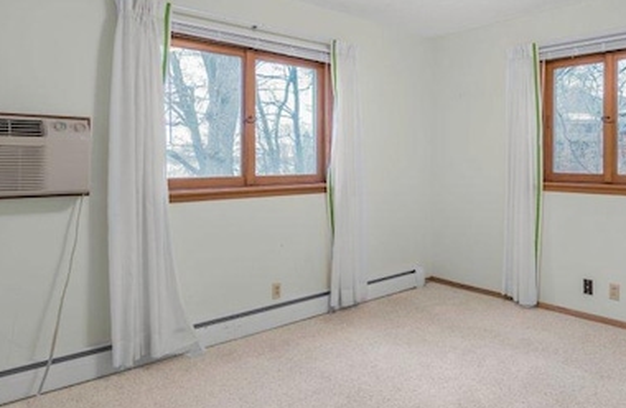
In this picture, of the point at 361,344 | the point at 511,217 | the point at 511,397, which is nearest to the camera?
the point at 511,397

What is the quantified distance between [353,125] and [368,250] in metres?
1.07

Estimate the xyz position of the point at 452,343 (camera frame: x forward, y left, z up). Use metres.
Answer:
(3.16, -0.92, -0.90)

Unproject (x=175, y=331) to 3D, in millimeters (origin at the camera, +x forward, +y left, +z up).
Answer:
(3149, 790, -750)

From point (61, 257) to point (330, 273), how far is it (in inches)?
72.5

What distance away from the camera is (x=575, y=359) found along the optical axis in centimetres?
279

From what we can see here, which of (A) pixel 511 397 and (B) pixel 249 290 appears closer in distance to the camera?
(A) pixel 511 397

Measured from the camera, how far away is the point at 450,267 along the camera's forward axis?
452 cm

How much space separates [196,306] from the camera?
3.30 meters

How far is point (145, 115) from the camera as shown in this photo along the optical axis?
2.94m

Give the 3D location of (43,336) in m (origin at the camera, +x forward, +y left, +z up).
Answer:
(2.80, 1.34, -0.66)

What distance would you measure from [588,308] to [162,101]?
326 cm

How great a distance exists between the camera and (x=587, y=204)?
340 cm

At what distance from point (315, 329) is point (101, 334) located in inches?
52.2

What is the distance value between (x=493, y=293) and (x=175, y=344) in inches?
101

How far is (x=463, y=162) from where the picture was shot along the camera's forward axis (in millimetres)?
4288

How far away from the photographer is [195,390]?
8.91 feet

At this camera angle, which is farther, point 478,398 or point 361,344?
point 361,344

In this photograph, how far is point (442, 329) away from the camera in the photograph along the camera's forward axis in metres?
3.41

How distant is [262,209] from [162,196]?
2.52 feet

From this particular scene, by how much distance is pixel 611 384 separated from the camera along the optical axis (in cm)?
245

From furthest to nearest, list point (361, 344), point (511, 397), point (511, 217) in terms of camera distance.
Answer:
point (511, 217) → point (361, 344) → point (511, 397)

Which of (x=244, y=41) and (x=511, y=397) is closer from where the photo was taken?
(x=511, y=397)
